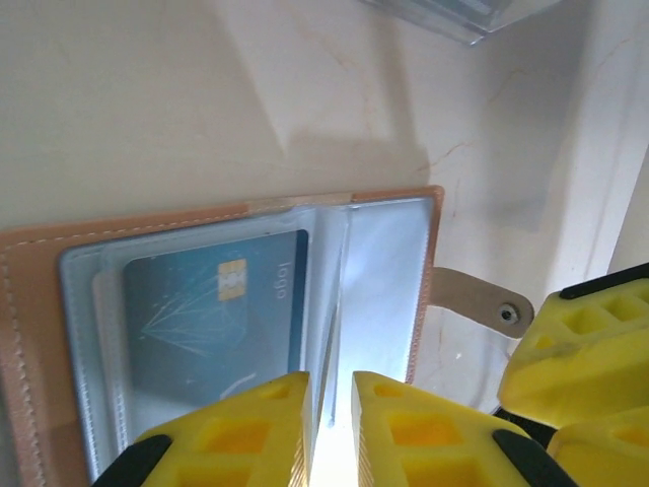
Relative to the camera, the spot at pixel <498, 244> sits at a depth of 25.1 cm.
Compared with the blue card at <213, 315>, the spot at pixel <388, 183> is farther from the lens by 5.3 cm.
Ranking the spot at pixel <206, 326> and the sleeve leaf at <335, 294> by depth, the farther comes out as the sleeve leaf at <335, 294>.
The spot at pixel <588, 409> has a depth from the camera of 11.5 cm.
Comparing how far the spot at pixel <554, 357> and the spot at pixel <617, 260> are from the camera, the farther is the spot at pixel <617, 260>.
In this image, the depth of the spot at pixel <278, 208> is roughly 11.9 cm.
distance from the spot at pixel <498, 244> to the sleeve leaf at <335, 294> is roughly 15.6 cm
